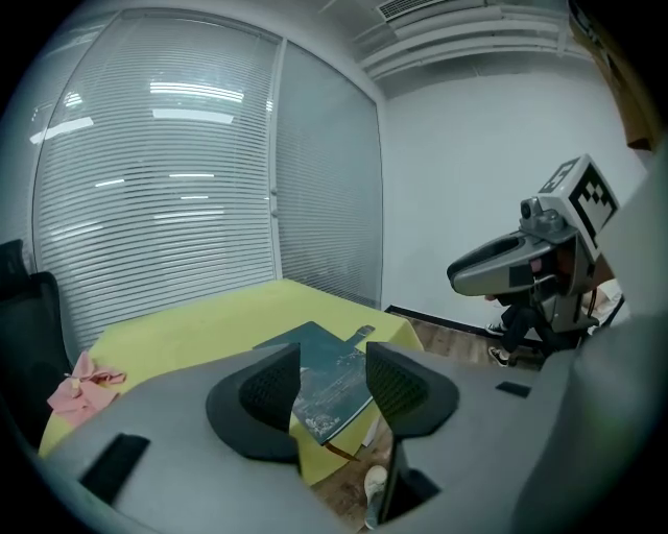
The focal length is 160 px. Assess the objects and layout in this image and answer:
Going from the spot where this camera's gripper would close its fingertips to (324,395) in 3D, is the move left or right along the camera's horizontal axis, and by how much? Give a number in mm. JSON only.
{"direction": "left", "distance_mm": 22}

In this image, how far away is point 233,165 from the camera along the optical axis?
0.52m

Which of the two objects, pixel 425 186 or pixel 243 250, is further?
pixel 425 186

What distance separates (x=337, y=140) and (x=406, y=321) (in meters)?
1.16

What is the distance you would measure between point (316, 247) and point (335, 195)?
1.212ft

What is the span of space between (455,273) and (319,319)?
0.32m

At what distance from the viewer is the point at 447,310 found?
4.123 ft

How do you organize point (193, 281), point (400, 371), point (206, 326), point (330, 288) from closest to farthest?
point (400, 371) < point (206, 326) < point (193, 281) < point (330, 288)

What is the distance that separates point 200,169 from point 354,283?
1147 millimetres

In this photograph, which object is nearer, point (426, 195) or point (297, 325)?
point (297, 325)

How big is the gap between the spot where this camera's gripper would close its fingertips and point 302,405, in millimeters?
134

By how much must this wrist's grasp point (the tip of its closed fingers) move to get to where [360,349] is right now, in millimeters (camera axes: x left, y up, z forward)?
(-39, -101, 158)

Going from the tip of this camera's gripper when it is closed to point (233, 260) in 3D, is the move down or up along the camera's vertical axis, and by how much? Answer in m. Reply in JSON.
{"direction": "up", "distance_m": 0.079}

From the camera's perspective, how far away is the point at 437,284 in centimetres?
127.1

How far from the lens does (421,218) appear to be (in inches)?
49.68

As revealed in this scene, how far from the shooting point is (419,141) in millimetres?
1155

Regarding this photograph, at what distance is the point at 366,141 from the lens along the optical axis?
1.14 m

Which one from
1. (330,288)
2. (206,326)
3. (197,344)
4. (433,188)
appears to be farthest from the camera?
(433,188)

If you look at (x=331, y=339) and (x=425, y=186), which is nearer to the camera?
(x=331, y=339)

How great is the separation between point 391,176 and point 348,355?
1570 millimetres

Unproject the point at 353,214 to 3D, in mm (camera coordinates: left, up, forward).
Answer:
(-134, 383, 1114)

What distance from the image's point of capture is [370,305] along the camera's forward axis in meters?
1.44

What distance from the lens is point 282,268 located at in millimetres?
774

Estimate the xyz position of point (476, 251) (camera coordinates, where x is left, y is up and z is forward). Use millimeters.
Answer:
(-178, 18, 159)

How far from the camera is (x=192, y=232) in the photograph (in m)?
0.45

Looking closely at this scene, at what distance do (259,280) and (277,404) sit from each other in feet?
2.20

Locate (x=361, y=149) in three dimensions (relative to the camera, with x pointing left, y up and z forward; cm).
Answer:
(-21.7, 95.0, 109.7)
